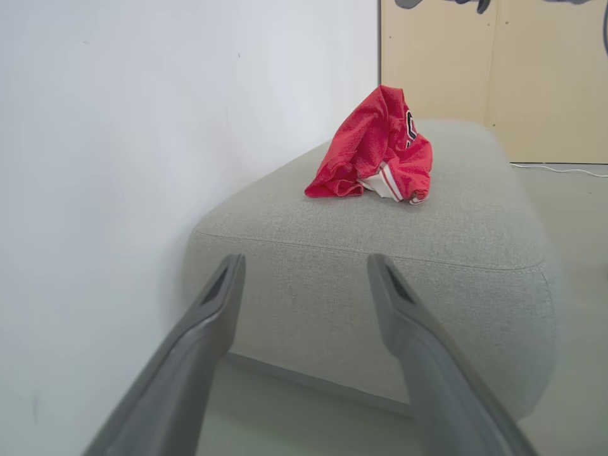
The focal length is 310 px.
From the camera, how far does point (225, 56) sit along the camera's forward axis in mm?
602

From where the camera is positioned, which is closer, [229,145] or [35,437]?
[35,437]

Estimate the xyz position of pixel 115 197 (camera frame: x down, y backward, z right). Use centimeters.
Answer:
(-4.3, -44.8, -27.2)

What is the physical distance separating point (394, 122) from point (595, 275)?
78.2 centimetres

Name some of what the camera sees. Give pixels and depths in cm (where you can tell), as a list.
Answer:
- white cable (591, 173)
- seat (446, 234): 35.7 cm

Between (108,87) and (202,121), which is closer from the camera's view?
(108,87)

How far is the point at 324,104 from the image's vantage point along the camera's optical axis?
1.065 m

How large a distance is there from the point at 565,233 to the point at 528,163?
2.773 ft

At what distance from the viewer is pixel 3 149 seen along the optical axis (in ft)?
1.072

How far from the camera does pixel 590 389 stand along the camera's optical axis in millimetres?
511

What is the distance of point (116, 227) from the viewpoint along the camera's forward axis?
17.95 inches

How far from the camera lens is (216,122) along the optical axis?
60.2 cm

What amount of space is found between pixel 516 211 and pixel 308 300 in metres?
0.294

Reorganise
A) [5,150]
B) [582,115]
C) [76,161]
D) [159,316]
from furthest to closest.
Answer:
[582,115] > [159,316] > [76,161] > [5,150]

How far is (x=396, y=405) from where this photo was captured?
440mm

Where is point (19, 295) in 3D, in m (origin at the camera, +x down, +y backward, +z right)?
(0.080, -0.359, -0.334)

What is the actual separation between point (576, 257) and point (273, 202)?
93.3 centimetres

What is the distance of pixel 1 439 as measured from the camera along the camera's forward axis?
0.353 m
